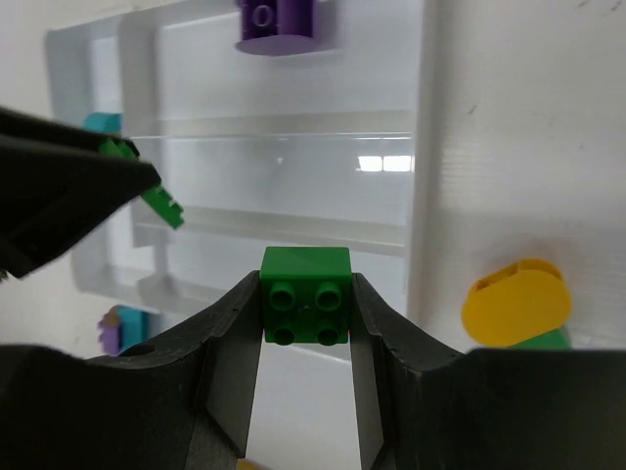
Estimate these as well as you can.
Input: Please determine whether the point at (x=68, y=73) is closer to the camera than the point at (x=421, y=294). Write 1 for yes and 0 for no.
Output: 0
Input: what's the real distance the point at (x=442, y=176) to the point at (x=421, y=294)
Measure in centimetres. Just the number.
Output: 8.6
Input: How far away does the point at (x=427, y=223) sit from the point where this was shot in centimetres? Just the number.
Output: 27.2
